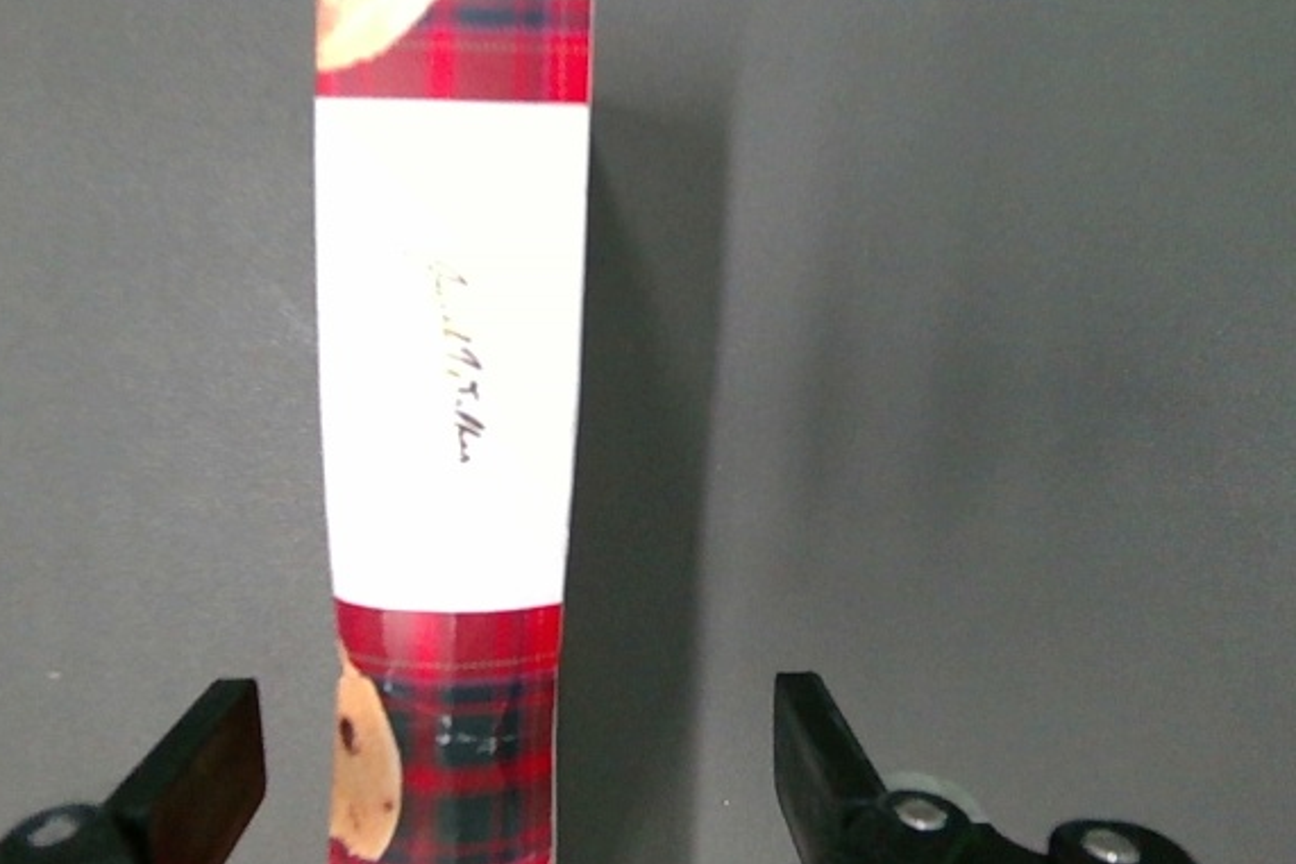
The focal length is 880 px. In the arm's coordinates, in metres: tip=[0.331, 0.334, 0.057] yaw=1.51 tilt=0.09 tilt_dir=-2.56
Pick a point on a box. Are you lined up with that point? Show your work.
Box: at (450, 293)
Going straight down, the gripper lands at: (511, 676)
Error right in the image ≈ -0.003 m
Error up in the image ≈ 0.070 m
Image right, in the arm's axes = (cos(yaw), sin(yaw)) = (cos(1.51), sin(1.51)) = (0.061, 0.998)
Image up, in the arm's axes = (-sin(yaw), cos(yaw)) = (-0.998, 0.061)
Move = error right × image right + error up × image up = -0.003 × (0.061, 0.998) + 0.070 × (-0.998, 0.061) = (-0.070, 0.001) m
New position = tip + move = (0.331, 0.334) + (-0.070, 0.001) = (0.261, 0.335) m
Distance to move = √((-0.070)² + 0.001²) = 0.070 m
Lined up (within 0.02 m)? 0.070 ≥ 0.02, so no
